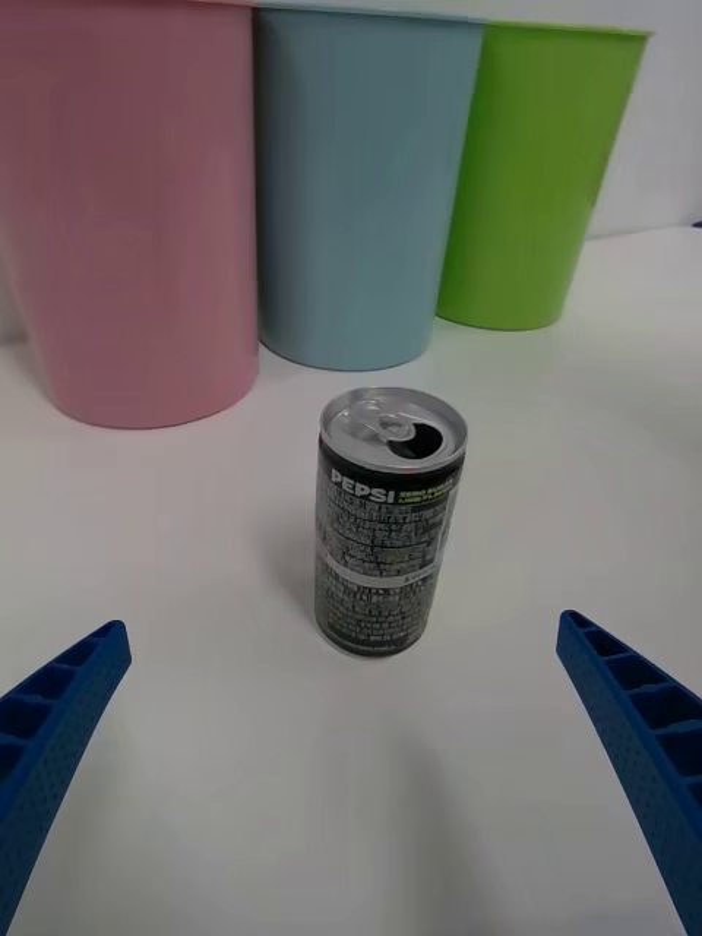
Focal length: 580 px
| grip width for the can | 5 centimetres |
| the can actual length | 11 centimetres |
| sensor-to-can distance | 20 centimetres |
